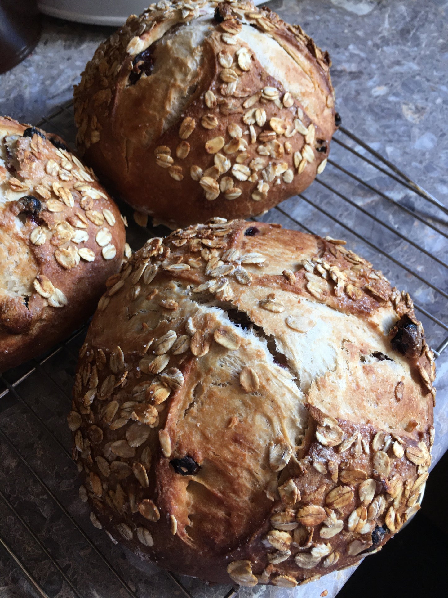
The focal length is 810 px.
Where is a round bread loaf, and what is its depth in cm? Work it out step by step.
Location: (254, 404)
Edges: (104, 296), (406, 518)
Size in the image = √((406 − 104)² + (518 − 296)²) = 375 px
Physical size ≈ 17.0 cm
Distance = focal length × physical size / size in the image = 810 × 17.0 / 375 = 36.7 cm
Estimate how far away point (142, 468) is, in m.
0.36
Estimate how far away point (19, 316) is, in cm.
40.5
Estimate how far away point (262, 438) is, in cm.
35.3
